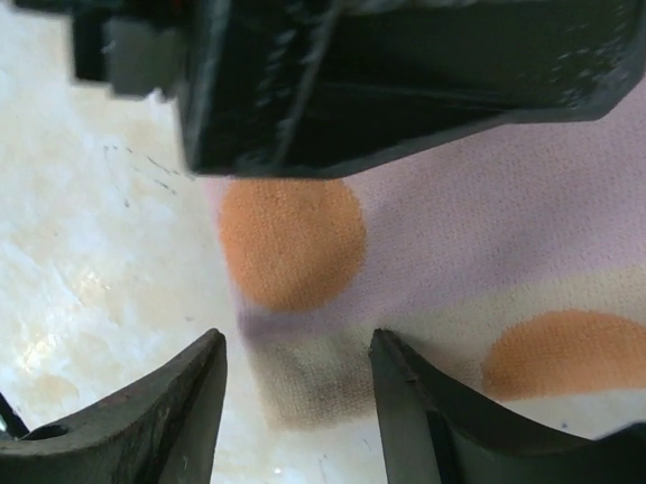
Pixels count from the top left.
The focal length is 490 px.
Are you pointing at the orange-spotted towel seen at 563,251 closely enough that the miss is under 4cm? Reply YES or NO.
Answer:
NO.
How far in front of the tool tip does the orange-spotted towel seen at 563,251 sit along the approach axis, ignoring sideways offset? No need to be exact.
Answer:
Close to 1cm.
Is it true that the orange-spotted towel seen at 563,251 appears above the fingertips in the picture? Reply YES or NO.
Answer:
YES.
